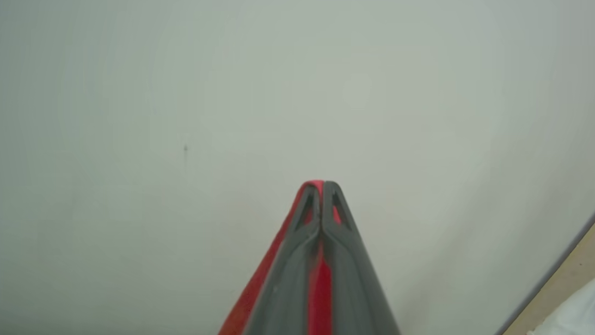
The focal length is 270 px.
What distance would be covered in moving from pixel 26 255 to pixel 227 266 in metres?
0.247

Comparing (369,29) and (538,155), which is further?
(538,155)

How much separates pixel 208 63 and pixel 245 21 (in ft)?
0.223

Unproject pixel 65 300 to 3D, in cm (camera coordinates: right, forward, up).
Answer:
(-31.1, 34.6, -17.8)

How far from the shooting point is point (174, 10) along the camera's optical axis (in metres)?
0.303

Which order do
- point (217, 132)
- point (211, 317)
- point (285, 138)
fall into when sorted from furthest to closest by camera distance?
point (211, 317) > point (285, 138) > point (217, 132)

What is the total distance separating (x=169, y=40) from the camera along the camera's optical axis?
1.018 ft

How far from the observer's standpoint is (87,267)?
0.346m

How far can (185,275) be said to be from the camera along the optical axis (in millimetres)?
402

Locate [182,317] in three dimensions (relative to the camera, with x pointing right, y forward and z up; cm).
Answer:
(-18.8, 42.1, -24.6)

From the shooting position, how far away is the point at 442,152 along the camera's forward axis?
0.442 metres

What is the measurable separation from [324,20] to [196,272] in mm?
412

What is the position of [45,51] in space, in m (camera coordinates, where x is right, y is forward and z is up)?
(-0.254, 0.275, 0.117)

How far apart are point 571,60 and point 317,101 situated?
1.540ft

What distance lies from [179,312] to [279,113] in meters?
0.354

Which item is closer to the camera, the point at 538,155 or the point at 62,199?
the point at 62,199

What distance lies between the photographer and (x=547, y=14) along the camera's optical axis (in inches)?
15.17

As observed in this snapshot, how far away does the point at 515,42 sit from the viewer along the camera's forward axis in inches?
15.31

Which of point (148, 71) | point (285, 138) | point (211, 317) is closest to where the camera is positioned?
point (148, 71)

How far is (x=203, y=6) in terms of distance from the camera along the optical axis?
311mm

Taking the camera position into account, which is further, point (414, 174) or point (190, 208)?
point (414, 174)

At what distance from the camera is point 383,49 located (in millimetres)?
392

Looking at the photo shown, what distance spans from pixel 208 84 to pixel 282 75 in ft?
0.320
